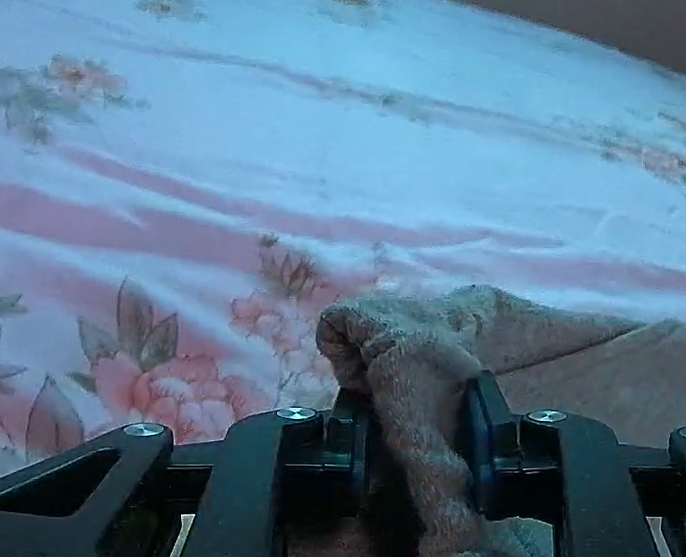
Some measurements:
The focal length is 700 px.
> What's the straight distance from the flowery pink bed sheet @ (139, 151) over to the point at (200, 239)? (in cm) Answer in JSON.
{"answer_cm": 7.1}
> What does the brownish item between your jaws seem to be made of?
Soft, fuzzy fabric
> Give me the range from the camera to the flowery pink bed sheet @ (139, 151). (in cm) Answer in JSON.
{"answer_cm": 31.0}
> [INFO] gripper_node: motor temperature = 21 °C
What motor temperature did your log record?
21 °C
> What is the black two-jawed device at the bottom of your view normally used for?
Gripping and holding objects
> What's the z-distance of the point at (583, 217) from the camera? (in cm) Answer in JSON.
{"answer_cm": 40.1}
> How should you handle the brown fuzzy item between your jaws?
Keep a gentle but firm grip and lift it slowly so it doesn't slip or snag.
